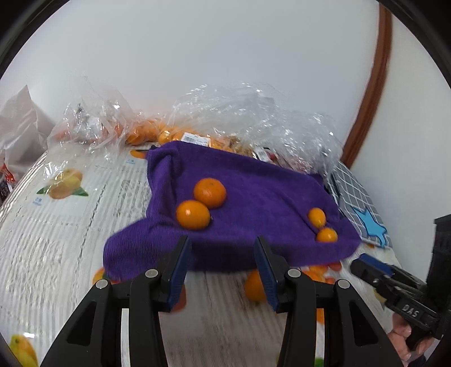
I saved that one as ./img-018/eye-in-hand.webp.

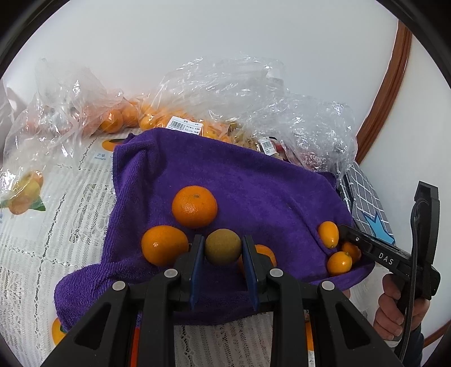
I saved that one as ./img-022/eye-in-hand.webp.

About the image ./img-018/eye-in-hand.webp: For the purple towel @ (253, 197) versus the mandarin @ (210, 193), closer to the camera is the mandarin.
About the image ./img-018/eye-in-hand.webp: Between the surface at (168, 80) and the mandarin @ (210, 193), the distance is 32.7 centimeters.
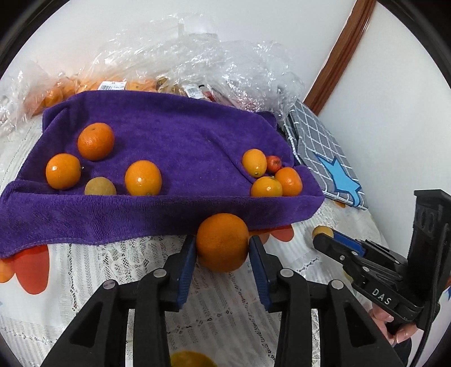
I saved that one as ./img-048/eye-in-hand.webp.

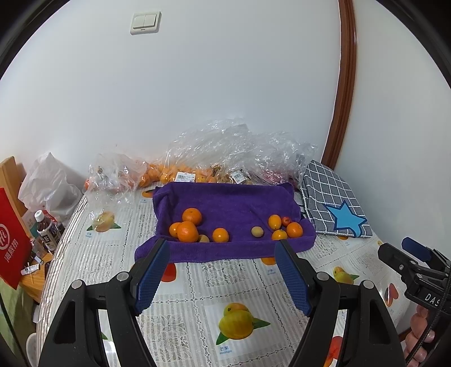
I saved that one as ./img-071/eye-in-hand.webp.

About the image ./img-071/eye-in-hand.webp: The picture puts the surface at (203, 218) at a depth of 39.3 centimeters.
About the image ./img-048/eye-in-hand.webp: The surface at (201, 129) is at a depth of 24.7 centimeters.
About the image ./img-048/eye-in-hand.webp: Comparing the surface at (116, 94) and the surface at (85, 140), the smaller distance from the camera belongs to the surface at (85, 140).
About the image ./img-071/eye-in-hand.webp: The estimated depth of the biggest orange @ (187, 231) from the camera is 30.5 centimeters.
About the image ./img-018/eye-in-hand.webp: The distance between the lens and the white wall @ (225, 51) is 32.6 centimeters.
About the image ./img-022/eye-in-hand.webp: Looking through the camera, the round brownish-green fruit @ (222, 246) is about 10.7 centimeters away.
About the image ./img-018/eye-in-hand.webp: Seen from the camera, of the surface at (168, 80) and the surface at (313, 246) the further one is the surface at (168, 80).
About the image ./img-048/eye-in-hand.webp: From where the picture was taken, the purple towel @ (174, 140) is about 20.8 centimeters away.
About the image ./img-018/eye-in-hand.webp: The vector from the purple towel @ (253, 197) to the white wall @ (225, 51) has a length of 37.5 centimeters.
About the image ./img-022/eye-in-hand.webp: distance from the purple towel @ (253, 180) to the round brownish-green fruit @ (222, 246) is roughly 17.1 centimeters
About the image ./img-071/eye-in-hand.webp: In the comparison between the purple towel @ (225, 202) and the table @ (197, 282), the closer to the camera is the table.
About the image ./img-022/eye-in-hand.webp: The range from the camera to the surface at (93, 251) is 11.0 centimeters.
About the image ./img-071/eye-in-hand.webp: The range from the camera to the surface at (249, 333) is 19.3 centimeters.
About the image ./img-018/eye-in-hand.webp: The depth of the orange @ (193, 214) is 17.7 centimeters.
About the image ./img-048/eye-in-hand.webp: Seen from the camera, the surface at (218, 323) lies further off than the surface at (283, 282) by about 3.0 centimeters.
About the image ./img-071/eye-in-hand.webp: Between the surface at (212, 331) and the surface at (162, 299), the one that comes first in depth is the surface at (212, 331).
